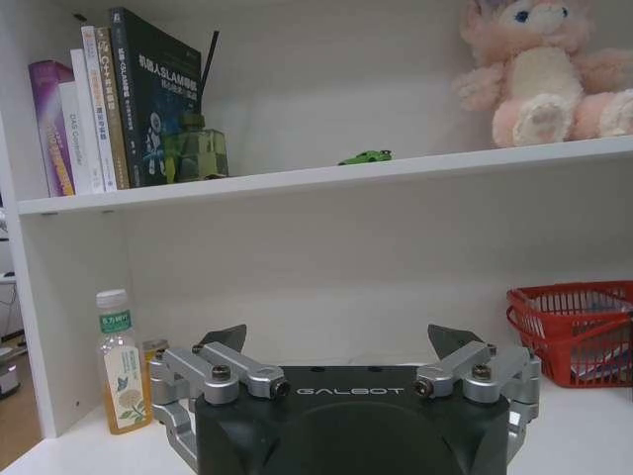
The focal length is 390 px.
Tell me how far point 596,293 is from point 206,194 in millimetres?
689

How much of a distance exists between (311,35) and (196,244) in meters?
0.45

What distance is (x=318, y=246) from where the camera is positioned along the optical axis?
0.74 m

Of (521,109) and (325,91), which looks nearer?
(521,109)

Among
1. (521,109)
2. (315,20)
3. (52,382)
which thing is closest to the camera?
(521,109)

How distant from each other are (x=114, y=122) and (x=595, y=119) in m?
0.66

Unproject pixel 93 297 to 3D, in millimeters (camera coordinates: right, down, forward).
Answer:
(-385, 93, 666)

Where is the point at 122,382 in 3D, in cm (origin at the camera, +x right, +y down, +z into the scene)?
(-27.9, 19.9, 55.4)

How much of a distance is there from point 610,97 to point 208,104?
631mm

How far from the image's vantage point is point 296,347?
76.2 centimetres

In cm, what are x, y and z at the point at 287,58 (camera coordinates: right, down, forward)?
(-5.5, -33.6, 70.6)

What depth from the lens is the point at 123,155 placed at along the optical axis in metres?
0.56

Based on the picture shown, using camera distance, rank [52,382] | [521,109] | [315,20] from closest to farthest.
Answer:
1. [521,109]
2. [52,382]
3. [315,20]

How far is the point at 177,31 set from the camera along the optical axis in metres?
0.72

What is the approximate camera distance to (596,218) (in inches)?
26.92

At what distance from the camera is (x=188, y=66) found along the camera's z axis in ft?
2.25

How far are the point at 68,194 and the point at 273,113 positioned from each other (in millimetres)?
365

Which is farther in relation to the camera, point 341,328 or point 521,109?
point 341,328

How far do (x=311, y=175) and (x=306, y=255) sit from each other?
27.4 centimetres

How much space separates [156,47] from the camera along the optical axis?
1.994ft

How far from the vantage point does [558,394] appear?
0.55 metres

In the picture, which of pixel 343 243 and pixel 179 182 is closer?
pixel 179 182

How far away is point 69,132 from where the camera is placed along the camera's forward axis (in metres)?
0.57
